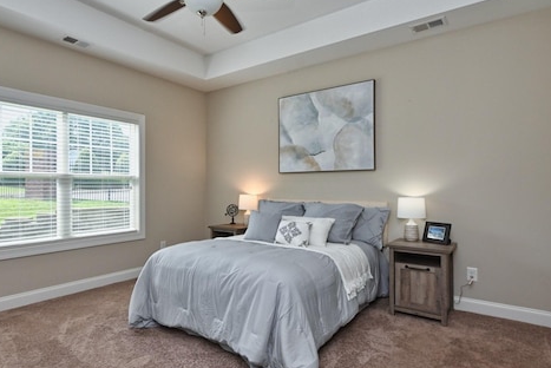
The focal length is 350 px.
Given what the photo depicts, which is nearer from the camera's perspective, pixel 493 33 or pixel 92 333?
pixel 92 333

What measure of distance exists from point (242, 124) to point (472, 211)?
3.09m

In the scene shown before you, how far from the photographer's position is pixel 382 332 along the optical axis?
2854 mm

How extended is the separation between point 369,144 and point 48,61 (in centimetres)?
358

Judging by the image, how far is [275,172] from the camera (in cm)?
477

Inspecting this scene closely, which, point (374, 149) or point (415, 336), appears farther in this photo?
point (374, 149)

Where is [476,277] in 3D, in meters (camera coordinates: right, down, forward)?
(1.86, 0.89, 3.39)

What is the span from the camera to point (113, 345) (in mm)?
2460

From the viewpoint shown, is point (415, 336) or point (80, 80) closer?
point (415, 336)

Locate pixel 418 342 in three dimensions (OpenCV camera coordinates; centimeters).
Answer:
(107, 120, 268)

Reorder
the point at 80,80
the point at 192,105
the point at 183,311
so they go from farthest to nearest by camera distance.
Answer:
the point at 192,105, the point at 80,80, the point at 183,311

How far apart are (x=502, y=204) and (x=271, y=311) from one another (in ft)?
8.01

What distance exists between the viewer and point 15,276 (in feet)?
10.6

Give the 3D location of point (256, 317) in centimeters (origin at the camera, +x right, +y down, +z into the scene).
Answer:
(-13, 85, 217)

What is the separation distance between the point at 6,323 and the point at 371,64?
4420 mm

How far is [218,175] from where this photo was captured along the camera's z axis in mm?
5352

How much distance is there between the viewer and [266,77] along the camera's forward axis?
485 centimetres

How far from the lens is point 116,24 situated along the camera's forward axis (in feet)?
12.4

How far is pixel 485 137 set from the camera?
3.39 m

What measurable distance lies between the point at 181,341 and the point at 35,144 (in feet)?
8.40

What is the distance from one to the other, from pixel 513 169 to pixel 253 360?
280cm

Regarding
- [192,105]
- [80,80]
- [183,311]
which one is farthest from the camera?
[192,105]

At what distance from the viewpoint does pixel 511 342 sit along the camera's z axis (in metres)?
2.73
